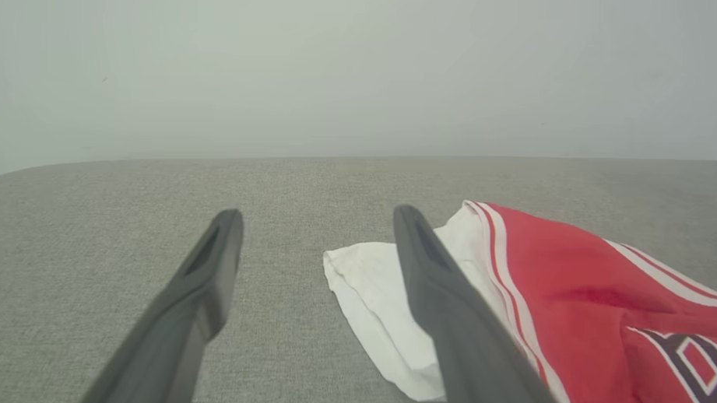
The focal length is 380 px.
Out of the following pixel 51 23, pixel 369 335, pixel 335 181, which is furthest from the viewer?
pixel 51 23

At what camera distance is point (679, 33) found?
57.4 centimetres

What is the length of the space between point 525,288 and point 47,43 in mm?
657

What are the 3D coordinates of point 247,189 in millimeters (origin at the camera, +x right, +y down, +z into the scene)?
(-108, -12, 364)

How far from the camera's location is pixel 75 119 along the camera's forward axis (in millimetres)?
555

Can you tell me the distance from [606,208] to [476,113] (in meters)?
0.296

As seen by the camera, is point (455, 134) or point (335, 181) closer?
point (335, 181)

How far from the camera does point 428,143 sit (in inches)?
24.94

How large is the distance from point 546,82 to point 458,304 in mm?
624

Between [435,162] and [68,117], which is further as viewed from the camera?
[68,117]

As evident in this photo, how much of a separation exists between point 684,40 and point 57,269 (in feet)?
2.766

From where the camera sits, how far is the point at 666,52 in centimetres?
58.9

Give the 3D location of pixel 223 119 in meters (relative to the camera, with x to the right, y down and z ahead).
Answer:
(-0.210, -0.128, 0.577)

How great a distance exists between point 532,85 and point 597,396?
1.705ft

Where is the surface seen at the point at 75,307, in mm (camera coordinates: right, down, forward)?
(-183, 69, 232)

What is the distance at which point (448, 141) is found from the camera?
63.6 centimetres

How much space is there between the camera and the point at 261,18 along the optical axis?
0.505 m

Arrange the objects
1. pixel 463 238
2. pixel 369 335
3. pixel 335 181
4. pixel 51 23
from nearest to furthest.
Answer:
pixel 369 335
pixel 463 238
pixel 335 181
pixel 51 23

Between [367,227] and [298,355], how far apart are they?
0.129 metres

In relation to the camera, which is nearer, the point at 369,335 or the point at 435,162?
the point at 369,335

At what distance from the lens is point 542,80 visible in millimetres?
594

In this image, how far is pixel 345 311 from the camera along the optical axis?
0.241 m

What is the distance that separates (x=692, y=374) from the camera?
0.175 metres
